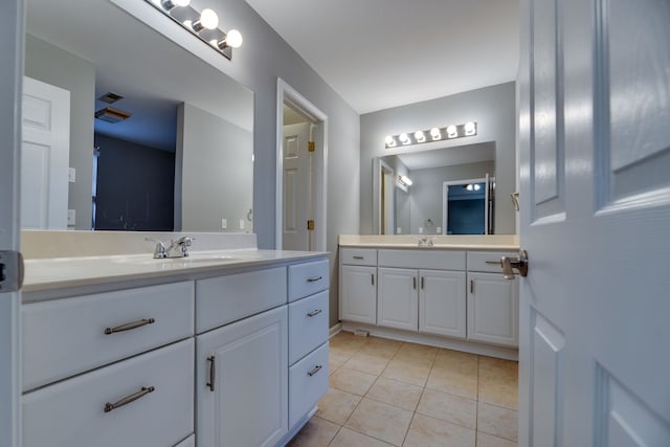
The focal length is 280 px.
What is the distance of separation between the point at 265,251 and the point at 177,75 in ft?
3.29

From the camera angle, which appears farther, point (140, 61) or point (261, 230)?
point (261, 230)

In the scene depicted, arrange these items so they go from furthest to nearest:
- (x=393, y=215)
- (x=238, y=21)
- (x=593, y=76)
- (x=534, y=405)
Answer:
(x=393, y=215) → (x=238, y=21) → (x=534, y=405) → (x=593, y=76)

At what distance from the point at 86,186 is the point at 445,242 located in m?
2.73

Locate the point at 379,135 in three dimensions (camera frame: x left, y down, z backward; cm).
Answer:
(-51, -102, -324)

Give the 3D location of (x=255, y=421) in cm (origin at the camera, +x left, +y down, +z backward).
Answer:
(29, 73, -104)

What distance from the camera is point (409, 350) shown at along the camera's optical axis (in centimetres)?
242

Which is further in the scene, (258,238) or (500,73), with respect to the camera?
(500,73)

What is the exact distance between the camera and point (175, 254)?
132cm

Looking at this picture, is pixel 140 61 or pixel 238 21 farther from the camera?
pixel 238 21

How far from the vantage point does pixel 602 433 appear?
34 centimetres

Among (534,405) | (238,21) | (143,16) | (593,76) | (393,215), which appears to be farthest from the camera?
(393,215)

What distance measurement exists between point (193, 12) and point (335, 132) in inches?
62.8

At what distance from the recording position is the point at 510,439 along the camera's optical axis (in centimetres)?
136

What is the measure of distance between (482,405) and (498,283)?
3.05 feet

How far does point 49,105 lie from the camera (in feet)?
3.20

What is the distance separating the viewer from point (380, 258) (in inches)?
105

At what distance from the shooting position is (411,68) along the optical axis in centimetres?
242

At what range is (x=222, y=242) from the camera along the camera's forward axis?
1595mm

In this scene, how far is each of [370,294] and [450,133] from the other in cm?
181

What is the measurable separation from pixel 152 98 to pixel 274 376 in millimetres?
1349

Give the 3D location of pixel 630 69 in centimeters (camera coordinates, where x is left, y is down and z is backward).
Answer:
(-30, -16, -29)

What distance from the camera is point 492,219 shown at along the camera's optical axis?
2.64m
